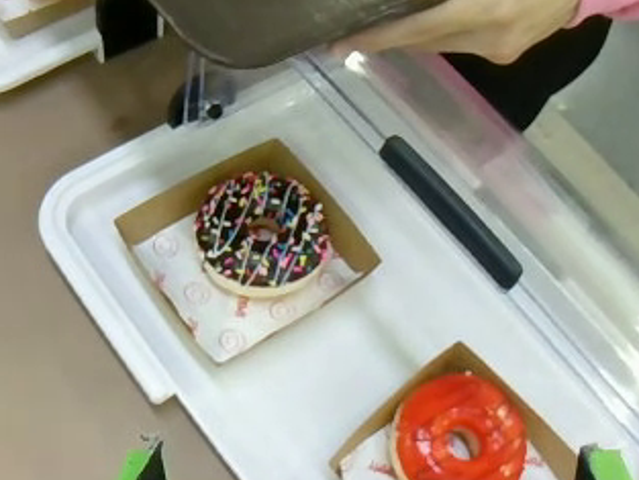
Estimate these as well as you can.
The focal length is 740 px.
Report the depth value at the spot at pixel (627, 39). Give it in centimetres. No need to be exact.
Roughly 227 centimetres from the viewpoint.

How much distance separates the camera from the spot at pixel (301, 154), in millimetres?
Approximately 586 millimetres.

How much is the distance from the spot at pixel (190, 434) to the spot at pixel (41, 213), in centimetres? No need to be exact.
approx 19 centimetres

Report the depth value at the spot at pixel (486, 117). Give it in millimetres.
Maybe 615 millimetres.

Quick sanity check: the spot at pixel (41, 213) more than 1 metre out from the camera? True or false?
False

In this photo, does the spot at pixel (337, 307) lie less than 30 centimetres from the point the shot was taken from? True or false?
False

